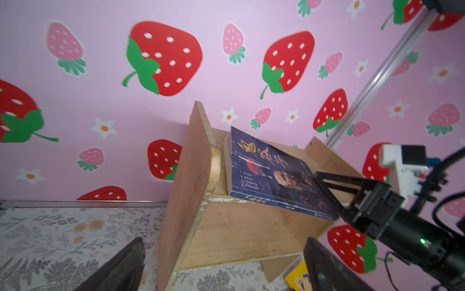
Q1. How deep is the navy book relative to the fingertips, in the gripper's pointing direction?
A1. For the fingertips to be even with the navy book, the arm must advance 17.0 cm.

Q2. Horizontally speaking, is the navy book right of the tool tip? Answer yes or no.
A2. yes

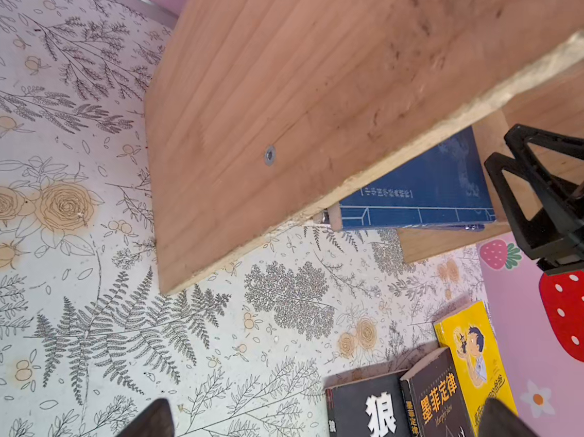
Q3. How deep is the navy book at (430,194) relative to the fingertips, in the gripper's pointing direction?
A3. For the fingertips to be even with the navy book at (430,194), the arm must advance 16.9 cm.

Q4. Horizontally speaking, is the navy book at (430,194) right of the tool tip? Answer yes or no.
A4. yes

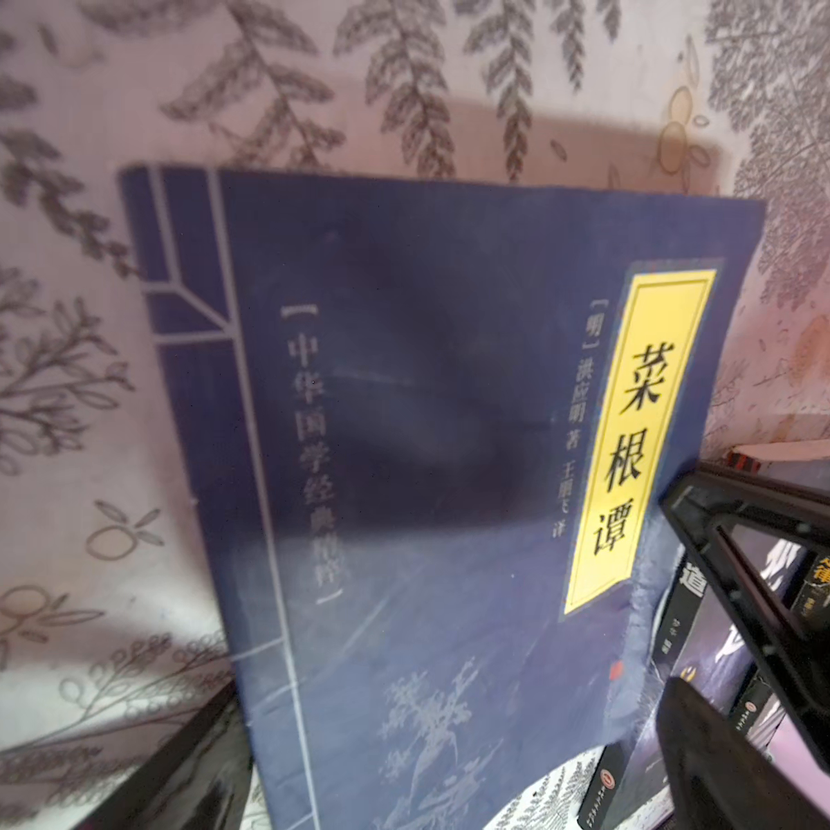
Q5. How deep is the yellow label at (666,298) relative to the fingertips, in the gripper's pointing direction?
A5. For the fingertips to be even with the yellow label at (666,298), the arm must advance 5.6 cm.

Q6. Horizontally speaking, is the yellow label at (666,298) right of the tool tip? Answer yes or no.
A6. yes

